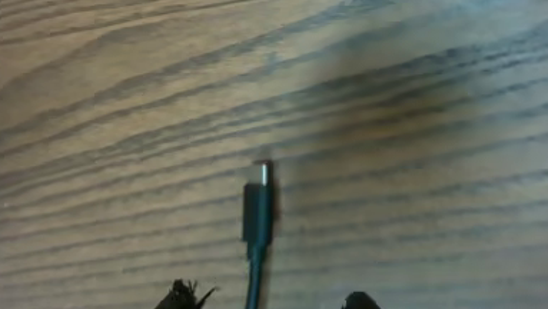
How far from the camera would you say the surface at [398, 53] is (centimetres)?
about 14.6 centimetres
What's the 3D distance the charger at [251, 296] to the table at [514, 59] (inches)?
about 4.6 inches
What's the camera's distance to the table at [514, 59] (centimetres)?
about 13.6 centimetres
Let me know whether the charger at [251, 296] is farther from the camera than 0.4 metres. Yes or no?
no
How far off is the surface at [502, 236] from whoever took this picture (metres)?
about 0.144 metres
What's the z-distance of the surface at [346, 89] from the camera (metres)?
about 0.152 metres
